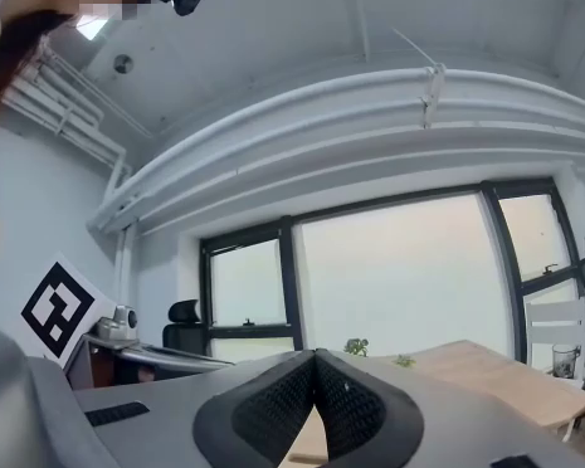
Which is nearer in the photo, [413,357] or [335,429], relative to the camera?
[335,429]

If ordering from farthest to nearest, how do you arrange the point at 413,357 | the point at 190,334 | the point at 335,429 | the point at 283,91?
the point at 283,91 → the point at 190,334 → the point at 413,357 → the point at 335,429

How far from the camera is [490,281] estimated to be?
0.94 meters

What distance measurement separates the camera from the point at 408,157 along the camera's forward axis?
1120 millimetres

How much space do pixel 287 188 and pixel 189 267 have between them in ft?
3.68

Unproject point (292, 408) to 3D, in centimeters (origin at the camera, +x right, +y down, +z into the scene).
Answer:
(-0.3, 8.6, 7.1)

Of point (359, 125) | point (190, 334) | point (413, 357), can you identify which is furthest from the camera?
point (190, 334)

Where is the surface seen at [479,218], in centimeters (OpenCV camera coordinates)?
(147.4, -18.0, 110.4)

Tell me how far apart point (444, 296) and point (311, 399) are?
1.49 m

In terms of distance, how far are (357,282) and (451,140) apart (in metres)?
1.27

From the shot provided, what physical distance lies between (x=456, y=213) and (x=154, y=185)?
2.35 metres

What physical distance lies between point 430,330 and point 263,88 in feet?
8.29

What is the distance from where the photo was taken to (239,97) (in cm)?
175.0

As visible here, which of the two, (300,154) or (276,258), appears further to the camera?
(276,258)

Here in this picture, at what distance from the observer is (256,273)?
159.6 cm

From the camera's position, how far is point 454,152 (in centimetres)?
101.7

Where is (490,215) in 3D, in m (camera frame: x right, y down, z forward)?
(1.518, -0.202, 1.035)

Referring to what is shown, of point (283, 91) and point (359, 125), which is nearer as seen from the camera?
point (359, 125)

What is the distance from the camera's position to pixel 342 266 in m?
1.39

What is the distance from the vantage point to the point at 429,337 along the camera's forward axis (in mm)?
1010

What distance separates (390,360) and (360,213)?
42.74 inches

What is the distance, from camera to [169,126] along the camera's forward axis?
80.42 inches

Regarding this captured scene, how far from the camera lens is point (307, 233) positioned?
1574 millimetres
